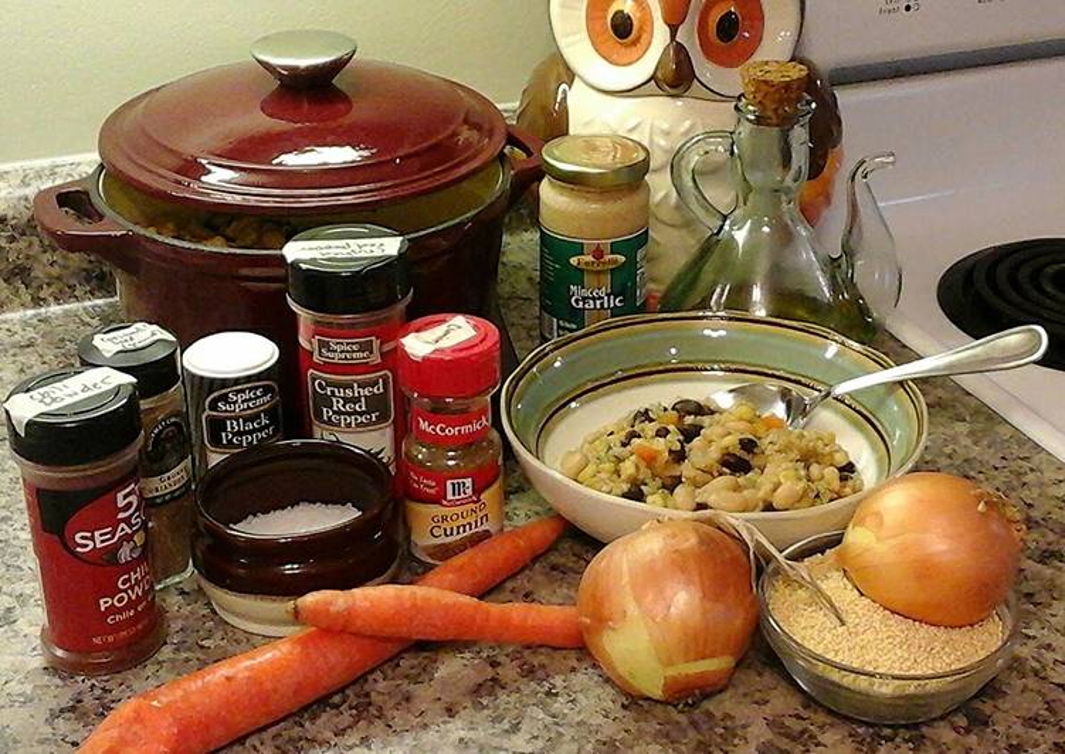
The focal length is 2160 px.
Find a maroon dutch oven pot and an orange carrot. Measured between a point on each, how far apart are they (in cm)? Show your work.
Maroon dutch oven pot: at (290, 180), depth: about 103.0 cm
Orange carrot: at (294, 665), depth: about 94.1 cm
Gap in the image plane: about 22.0 cm
Depth gap = 103.0 - 94.1 = 8.9 cm
Distance = sqrt(gap in the image plane^2 + depth gap^2) = sqrt(22.0^2 + 8.9^2) = 23.7 cm
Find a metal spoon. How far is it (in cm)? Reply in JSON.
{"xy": [938, 364], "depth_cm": 105.0}
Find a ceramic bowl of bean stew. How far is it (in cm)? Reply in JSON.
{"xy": [692, 448], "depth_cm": 104.2}
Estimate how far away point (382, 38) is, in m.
1.256
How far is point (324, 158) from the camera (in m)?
1.039
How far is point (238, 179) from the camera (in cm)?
103.1
